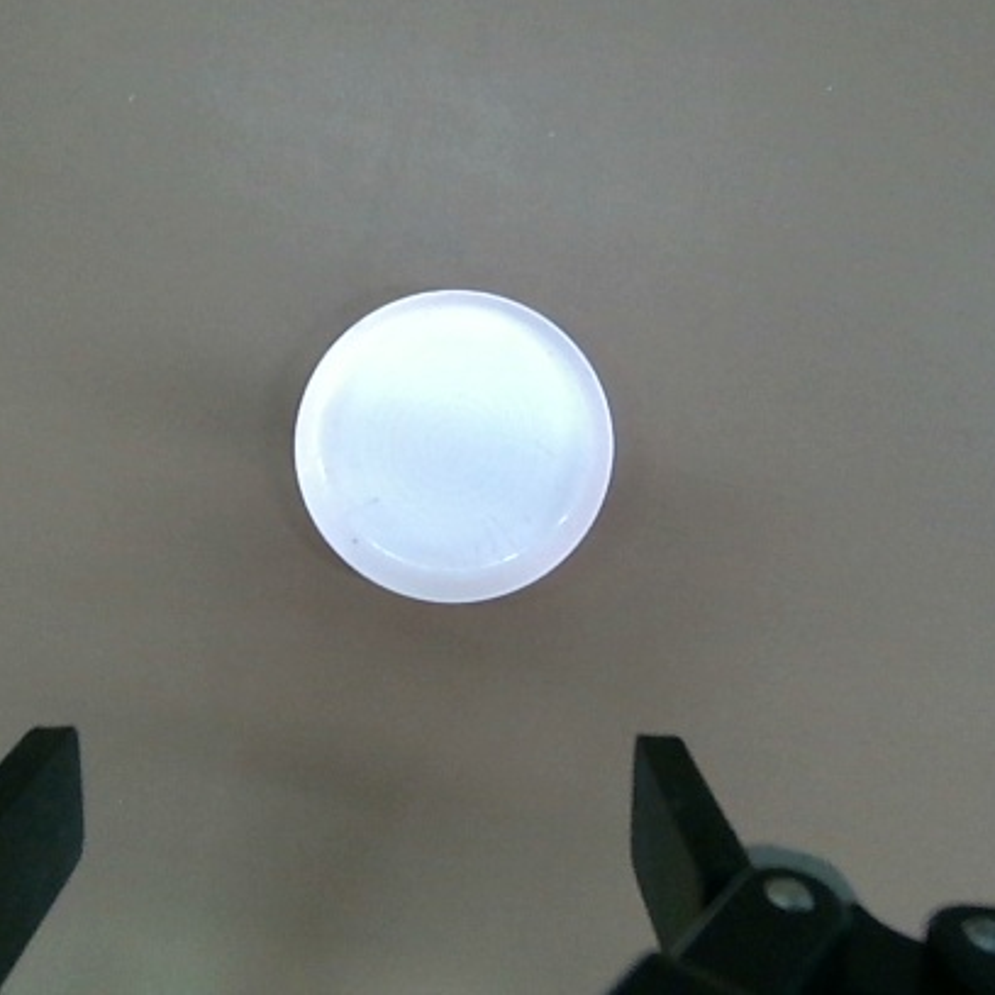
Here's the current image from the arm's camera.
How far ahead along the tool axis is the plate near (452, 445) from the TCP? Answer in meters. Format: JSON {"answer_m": 0.397}
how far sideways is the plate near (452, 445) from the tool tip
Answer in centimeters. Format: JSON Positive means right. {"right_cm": 2.9}
